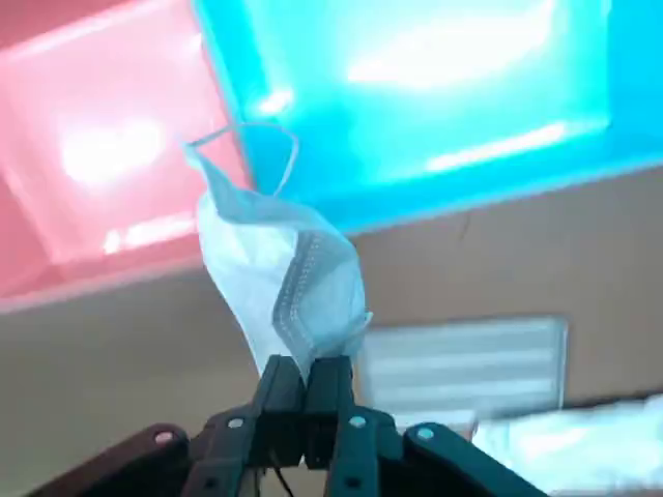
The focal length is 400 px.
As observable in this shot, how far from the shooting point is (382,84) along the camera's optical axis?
1.157 ft

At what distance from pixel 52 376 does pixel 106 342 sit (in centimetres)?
11.8

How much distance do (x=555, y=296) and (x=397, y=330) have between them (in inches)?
6.99

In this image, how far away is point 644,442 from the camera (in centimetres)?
46.2

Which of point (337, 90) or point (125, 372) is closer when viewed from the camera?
point (337, 90)

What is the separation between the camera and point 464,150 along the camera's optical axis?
0.36 metres

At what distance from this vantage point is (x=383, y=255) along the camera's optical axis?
0.44 m

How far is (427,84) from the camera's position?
0.35 m

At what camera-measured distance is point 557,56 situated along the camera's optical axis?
32.8 cm

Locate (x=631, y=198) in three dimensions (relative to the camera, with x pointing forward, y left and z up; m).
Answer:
(0.382, -0.286, 0.053)

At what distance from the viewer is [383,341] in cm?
48.4

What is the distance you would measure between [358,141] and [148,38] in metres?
0.21

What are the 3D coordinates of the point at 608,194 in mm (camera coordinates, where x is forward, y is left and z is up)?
(383, -264, 57)

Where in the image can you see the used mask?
(285, 278)

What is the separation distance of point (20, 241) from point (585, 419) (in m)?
0.67

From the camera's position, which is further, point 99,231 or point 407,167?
point 99,231

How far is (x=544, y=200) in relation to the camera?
393 mm

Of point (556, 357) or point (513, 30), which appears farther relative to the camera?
point (556, 357)
